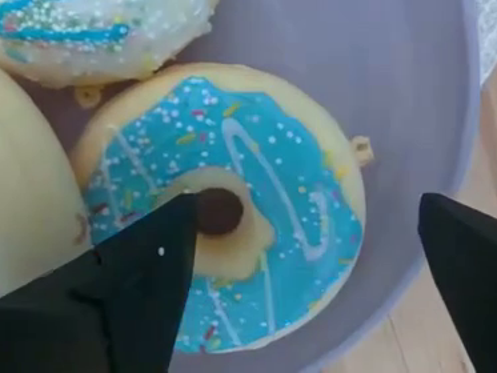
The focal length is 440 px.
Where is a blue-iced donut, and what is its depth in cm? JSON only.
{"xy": [215, 127], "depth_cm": 10.2}
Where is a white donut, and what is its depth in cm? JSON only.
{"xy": [81, 17], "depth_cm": 9.6}
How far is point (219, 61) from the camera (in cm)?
12.7
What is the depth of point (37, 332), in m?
0.045
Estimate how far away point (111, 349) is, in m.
0.062
